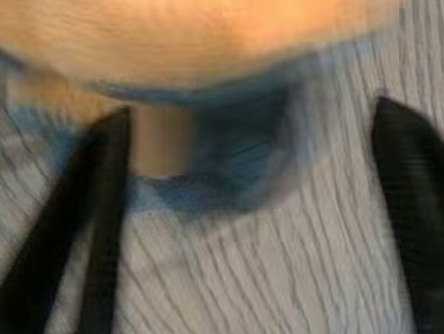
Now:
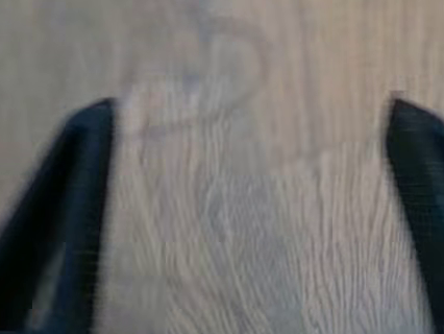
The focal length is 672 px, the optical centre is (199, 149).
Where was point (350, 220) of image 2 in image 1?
out of view
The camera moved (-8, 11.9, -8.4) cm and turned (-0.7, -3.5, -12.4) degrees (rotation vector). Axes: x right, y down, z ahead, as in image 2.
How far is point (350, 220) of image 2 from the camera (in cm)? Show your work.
In image 1: out of view, so can't triangulate
Estimated depth ≈ 43.9 cm
